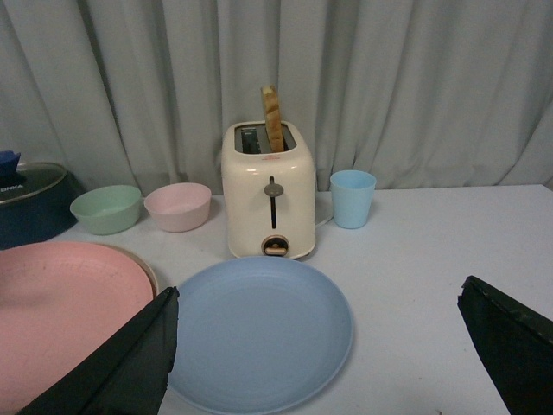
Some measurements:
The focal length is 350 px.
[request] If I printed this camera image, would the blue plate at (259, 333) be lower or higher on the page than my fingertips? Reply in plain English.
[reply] In the camera image, the blue plate at (259, 333) appears lower than the fingertips.
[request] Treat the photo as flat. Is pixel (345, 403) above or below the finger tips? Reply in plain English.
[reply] Pixel (345, 403) appears below the finger tips in the photo.
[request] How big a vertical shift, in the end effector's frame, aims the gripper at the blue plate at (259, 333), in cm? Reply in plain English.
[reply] It's 25.9 cm down.
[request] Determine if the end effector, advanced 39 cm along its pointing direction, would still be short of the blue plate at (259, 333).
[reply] No.
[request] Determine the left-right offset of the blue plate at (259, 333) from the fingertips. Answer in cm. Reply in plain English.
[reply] Probably 2.9 cm left.
